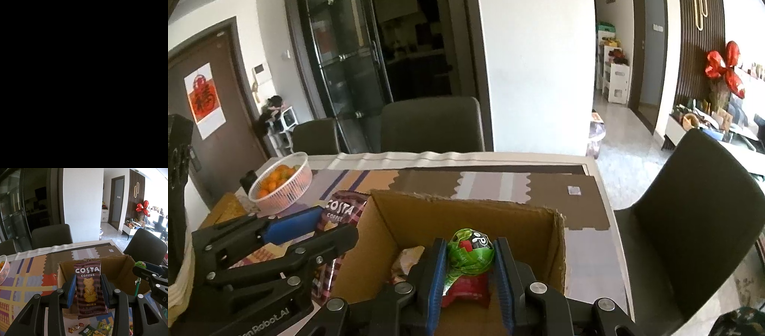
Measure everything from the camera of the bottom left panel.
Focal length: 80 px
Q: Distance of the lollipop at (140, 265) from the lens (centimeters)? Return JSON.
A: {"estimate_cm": 11.8}
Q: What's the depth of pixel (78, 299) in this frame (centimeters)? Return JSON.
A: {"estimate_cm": 9.8}
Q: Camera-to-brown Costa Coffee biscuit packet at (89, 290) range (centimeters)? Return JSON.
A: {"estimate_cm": 10.2}
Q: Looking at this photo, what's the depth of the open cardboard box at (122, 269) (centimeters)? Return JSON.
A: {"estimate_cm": 28.0}
